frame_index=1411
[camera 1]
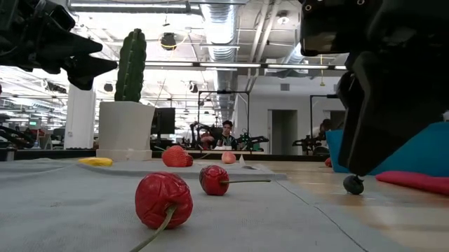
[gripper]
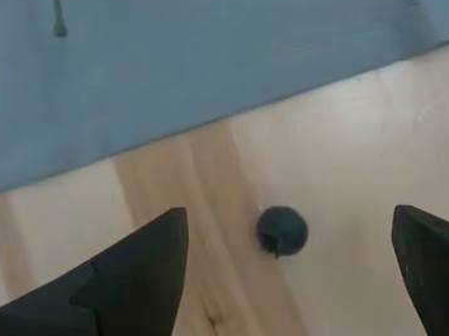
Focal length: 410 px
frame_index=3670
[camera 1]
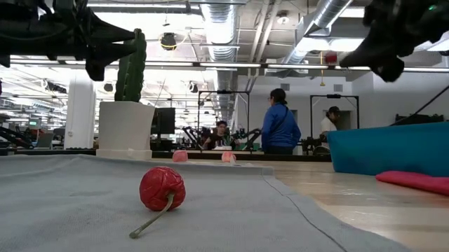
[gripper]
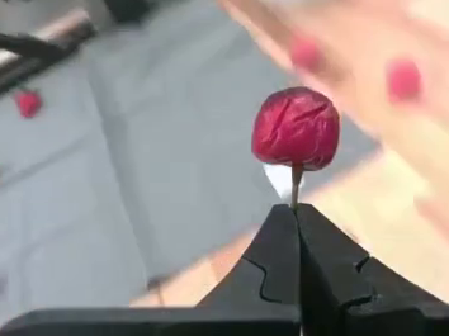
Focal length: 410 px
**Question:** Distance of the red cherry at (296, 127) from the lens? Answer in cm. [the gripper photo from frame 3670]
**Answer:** ~11.1 centimetres.

